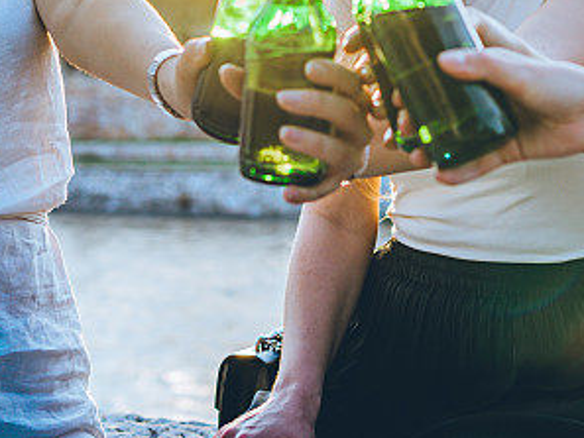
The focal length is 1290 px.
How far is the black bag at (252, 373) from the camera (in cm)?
278.5
